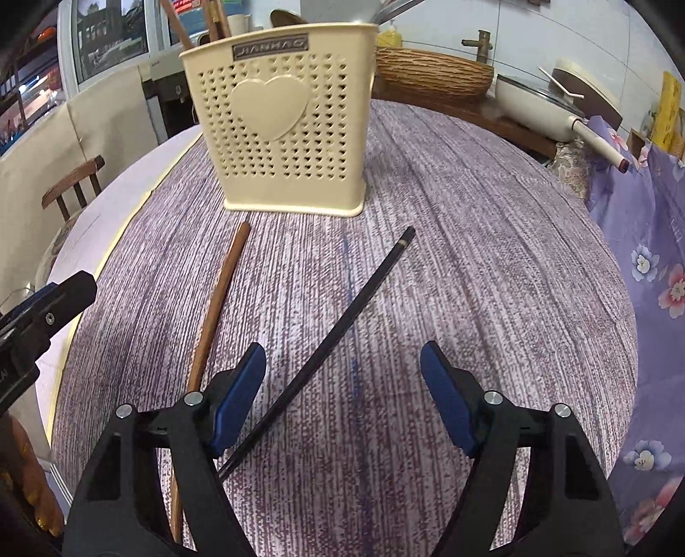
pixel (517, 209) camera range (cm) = 23.9
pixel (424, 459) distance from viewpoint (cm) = 10.5
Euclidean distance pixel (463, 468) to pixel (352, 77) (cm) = 23.2
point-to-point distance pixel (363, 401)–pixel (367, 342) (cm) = 3.5
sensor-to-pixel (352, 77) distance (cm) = 12.9
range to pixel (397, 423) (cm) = 11.9
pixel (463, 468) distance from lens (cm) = 9.9
